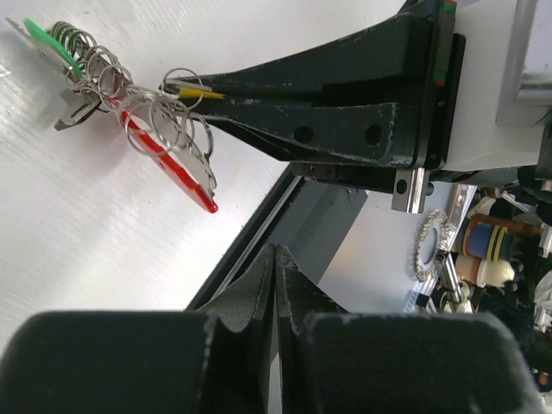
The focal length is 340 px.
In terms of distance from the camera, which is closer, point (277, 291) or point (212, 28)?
point (277, 291)

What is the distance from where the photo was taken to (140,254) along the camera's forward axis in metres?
0.286

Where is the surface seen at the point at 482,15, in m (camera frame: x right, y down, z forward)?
(0.069, -0.067, 0.114)

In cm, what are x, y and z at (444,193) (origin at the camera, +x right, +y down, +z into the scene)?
(38.5, -4.3, 77.8)

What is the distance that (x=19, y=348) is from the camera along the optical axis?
0.032m

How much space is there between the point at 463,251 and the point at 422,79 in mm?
2756

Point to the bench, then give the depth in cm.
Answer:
(86, 259), 25.5 cm

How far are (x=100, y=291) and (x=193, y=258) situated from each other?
8.6 cm

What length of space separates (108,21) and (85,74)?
81 mm

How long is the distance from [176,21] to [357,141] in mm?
219

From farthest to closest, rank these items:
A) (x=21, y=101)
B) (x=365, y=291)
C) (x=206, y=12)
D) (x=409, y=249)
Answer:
(x=409, y=249) → (x=365, y=291) → (x=206, y=12) → (x=21, y=101)

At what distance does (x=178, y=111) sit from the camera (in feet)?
0.528

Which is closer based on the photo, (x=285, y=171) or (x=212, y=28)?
(x=212, y=28)

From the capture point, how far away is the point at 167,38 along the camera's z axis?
268mm

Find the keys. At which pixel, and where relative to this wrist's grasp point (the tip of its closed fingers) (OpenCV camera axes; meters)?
(186, 178), offset (-0.044, -0.034, 0.019)

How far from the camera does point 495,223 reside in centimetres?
272.0

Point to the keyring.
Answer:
(155, 121)

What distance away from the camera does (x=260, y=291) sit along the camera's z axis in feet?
0.297

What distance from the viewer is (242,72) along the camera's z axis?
0.154 m

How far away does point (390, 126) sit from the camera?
0.120 m
